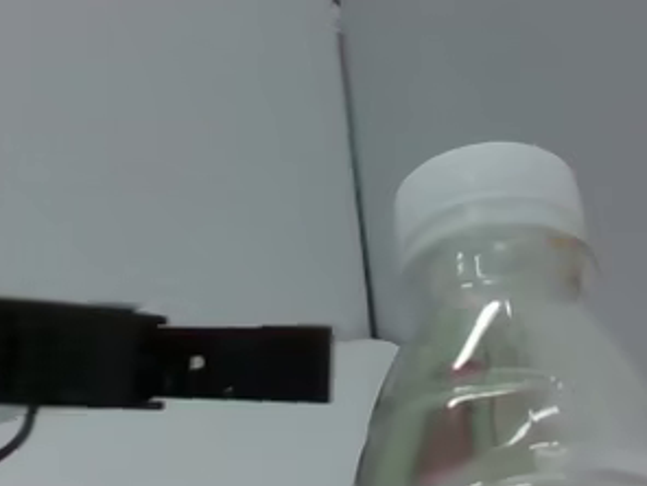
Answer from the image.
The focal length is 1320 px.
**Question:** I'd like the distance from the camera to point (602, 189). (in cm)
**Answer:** 70.3 centimeters

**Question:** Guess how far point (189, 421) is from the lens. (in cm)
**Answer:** 82.3 centimeters

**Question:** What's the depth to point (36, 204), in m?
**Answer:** 0.843 meters

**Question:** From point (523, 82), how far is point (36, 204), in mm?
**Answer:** 318 millimeters

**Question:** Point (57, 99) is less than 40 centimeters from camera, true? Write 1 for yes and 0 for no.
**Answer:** 0

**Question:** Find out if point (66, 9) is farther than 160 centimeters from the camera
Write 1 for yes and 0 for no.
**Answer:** 0

